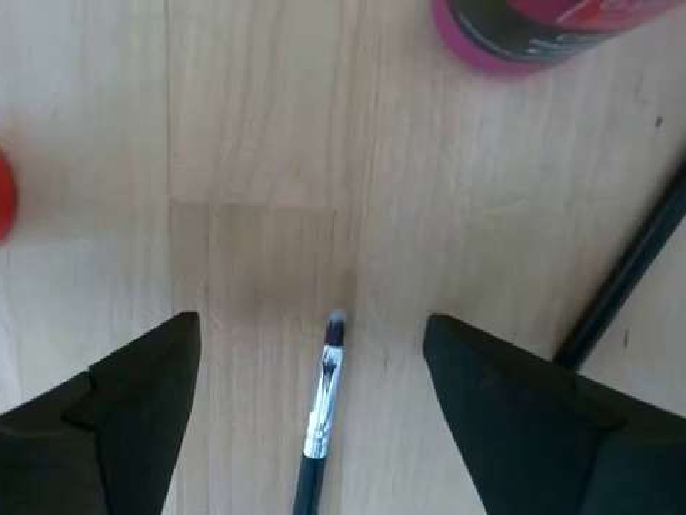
| the thin brush near x=319, y=415 separation from fingertips | 23 millimeters |
